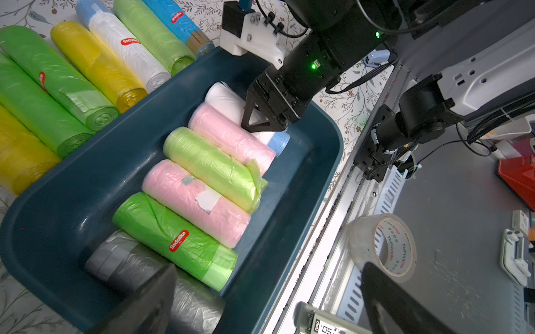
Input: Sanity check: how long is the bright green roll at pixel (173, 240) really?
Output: Approx. 14.2 centimeters.
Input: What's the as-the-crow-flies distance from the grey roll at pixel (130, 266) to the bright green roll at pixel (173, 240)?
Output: Approx. 4.5 centimeters.
